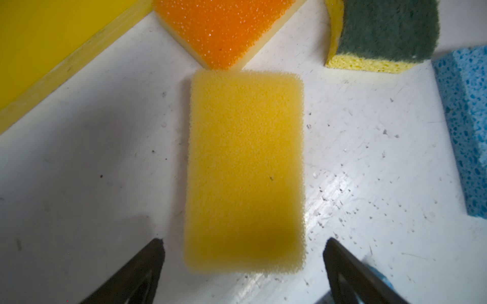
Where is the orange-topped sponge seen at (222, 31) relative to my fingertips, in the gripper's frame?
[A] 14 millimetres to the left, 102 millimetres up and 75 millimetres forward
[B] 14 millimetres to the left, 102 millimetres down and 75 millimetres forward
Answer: A
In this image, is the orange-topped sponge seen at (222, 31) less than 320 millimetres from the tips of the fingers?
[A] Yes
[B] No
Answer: A
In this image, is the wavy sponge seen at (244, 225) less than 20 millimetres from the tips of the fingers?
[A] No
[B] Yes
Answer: B
